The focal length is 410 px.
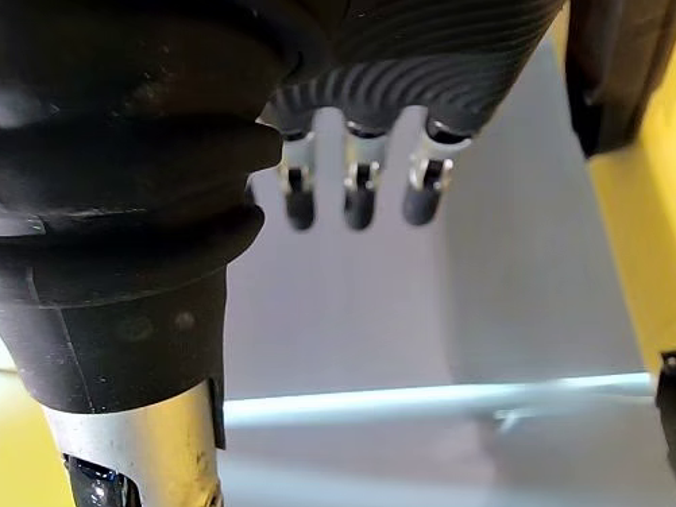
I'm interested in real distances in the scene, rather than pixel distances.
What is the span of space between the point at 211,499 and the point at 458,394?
885mm

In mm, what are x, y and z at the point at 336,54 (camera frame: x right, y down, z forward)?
(0, -40, 87)

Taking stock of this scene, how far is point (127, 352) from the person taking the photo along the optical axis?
0.196 ft

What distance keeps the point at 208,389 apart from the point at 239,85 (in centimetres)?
5.1

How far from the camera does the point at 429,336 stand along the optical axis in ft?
3.115

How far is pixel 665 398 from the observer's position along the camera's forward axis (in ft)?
0.892

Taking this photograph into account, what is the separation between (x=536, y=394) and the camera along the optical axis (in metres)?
0.819

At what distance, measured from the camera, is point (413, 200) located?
17.7 cm

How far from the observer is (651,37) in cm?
37.3

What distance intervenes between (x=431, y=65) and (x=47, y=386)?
0.326 ft

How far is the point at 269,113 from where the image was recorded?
4.16 inches

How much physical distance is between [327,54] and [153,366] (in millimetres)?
58

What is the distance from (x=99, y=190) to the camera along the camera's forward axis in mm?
48

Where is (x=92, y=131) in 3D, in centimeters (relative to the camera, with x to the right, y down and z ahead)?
(-2.8, -1.4, 4.6)

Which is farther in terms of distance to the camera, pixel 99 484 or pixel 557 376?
pixel 557 376

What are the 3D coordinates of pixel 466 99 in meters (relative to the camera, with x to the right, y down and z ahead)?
(0.033, -0.039, 0.111)

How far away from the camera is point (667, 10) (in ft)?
1.146

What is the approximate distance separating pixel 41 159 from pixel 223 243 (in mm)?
26

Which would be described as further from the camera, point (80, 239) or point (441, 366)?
point (441, 366)

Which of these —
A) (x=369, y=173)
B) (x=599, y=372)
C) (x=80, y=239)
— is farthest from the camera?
(x=599, y=372)

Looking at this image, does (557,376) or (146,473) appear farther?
(557,376)

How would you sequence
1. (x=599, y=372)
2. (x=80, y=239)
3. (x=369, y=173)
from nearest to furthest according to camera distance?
1. (x=80, y=239)
2. (x=369, y=173)
3. (x=599, y=372)
